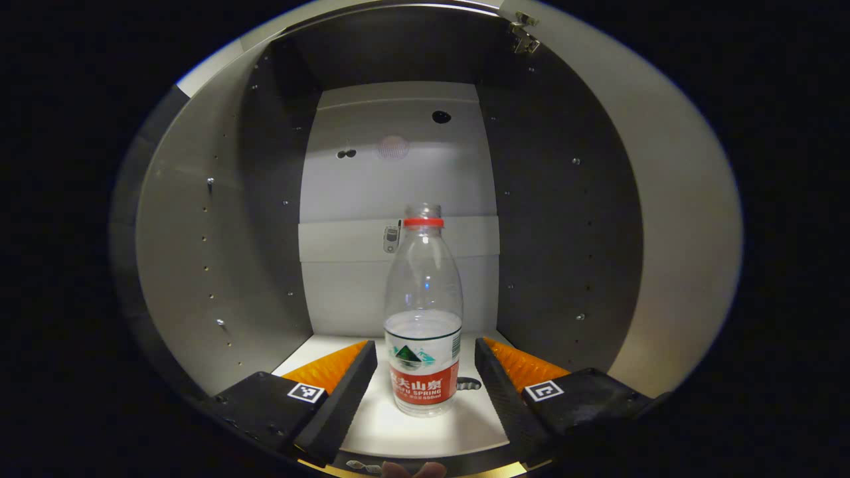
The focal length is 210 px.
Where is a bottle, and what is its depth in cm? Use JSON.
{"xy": [423, 299], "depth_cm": 14.2}
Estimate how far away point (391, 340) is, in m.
0.143
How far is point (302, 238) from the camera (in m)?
0.327
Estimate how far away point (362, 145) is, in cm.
34.2
